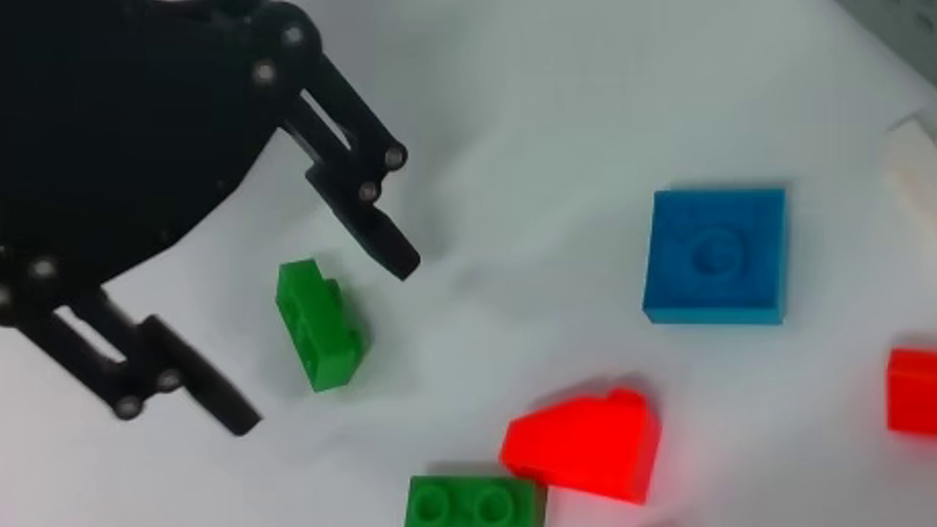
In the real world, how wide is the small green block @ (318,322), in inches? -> 0.6 inches
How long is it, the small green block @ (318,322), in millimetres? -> 35 millimetres
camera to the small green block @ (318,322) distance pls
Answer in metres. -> 0.318 metres
